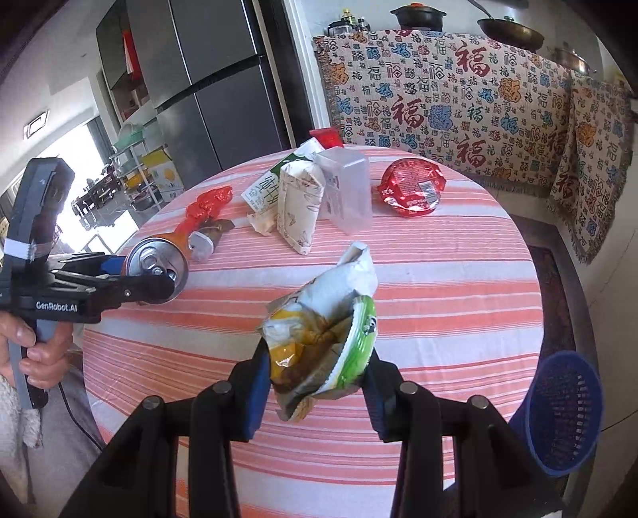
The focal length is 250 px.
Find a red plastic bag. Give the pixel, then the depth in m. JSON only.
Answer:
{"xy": [207, 203], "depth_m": 0.356}

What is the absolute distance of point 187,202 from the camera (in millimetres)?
476

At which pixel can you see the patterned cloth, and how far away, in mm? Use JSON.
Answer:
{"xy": [458, 95], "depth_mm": 572}

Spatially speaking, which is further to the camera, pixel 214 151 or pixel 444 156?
pixel 214 151

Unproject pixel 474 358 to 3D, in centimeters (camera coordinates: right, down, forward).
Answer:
(13.2, 7.0, 16.3)

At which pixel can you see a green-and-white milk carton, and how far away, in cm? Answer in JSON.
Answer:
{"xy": [271, 183], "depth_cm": 30.3}

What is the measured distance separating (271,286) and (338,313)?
0.169 meters

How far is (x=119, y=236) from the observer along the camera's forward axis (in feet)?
8.059

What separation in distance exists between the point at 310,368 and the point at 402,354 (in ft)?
0.386

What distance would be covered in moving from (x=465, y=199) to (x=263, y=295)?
30.8 centimetres

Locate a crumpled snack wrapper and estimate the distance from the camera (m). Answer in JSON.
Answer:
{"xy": [323, 338], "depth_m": 0.101}

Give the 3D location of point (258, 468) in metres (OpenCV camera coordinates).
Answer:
(-0.044, 0.150, 0.141)

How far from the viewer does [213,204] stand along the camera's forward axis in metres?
0.359

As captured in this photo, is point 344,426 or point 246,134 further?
point 246,134

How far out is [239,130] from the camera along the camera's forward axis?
101.7cm

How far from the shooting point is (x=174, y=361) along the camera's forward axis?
0.704 ft

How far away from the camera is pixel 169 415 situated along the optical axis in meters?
0.061

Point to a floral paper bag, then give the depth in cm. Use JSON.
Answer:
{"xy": [299, 203], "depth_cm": 24.0}

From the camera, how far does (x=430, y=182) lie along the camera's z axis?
27.9 cm

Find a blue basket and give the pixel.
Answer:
(566, 410)

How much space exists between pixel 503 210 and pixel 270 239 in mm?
339

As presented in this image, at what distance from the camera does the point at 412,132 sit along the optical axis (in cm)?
77.1

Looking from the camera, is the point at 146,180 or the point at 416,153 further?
the point at 146,180
